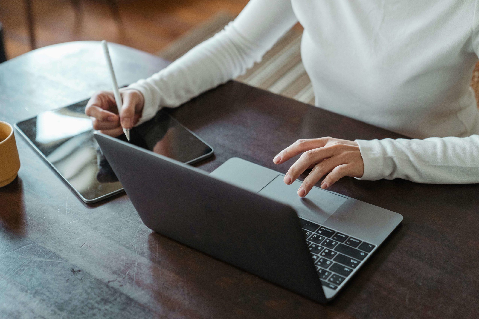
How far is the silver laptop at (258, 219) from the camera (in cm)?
53.1
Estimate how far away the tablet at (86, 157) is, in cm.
84.0
